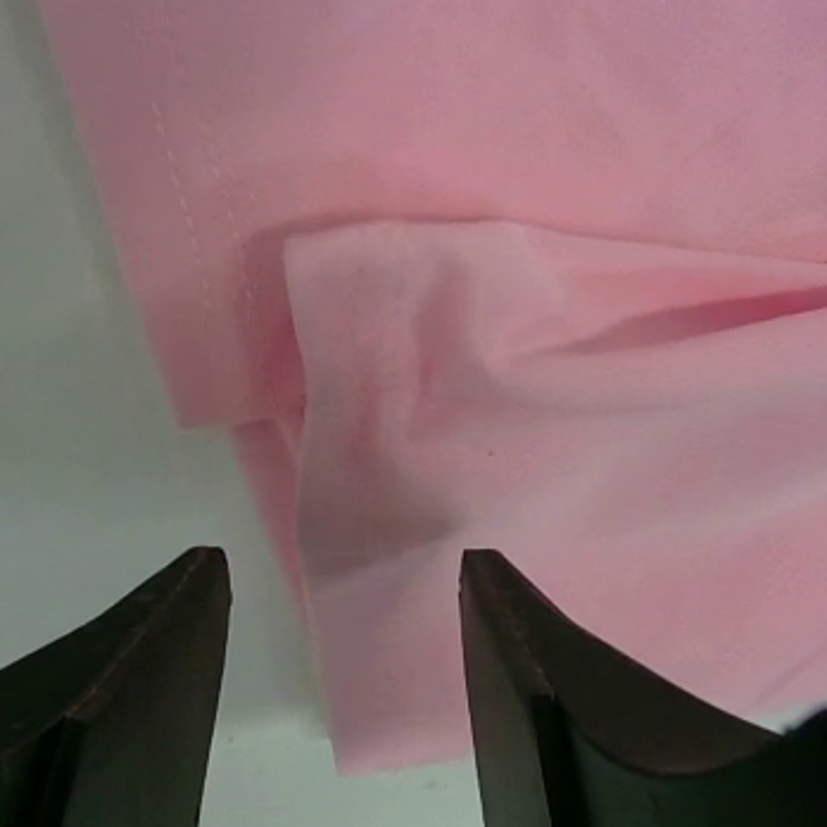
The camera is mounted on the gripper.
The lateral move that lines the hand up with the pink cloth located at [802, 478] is 0.08 metres right.
